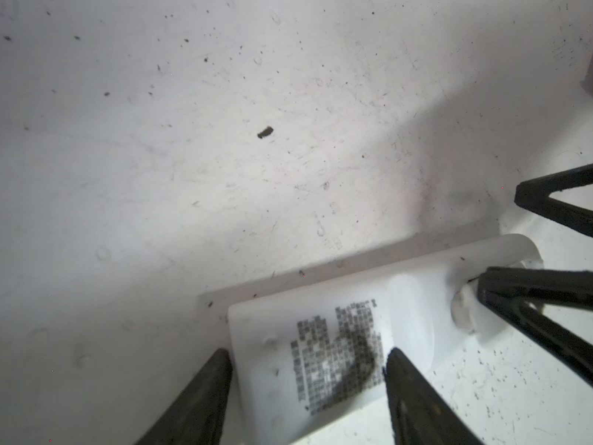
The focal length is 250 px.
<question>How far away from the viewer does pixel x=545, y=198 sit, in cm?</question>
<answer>approximately 14.8 centimeters</answer>
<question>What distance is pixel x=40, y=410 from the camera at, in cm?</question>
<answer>approximately 8.1 centimeters</answer>
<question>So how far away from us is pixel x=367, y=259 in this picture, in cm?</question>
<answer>approximately 12.4 centimeters</answer>
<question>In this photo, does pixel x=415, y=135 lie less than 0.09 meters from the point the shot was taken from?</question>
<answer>nope</answer>
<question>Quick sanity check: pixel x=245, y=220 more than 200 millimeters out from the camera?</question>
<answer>nope</answer>
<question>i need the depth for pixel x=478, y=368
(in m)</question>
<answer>approximately 0.148 meters</answer>
